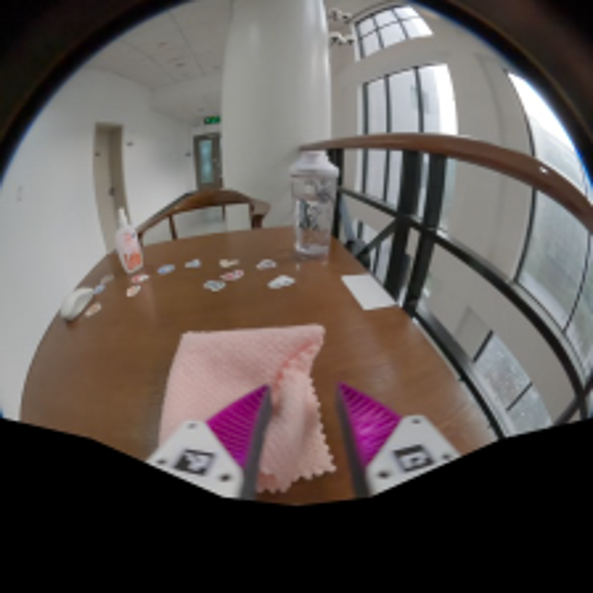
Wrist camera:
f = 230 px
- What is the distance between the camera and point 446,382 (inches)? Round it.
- 8 in
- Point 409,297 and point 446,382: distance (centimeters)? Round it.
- 35 cm
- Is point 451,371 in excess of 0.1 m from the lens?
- yes
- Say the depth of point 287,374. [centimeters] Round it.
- 19 cm
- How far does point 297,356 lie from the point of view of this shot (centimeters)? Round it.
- 21 cm
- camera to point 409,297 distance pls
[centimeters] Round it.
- 53 cm
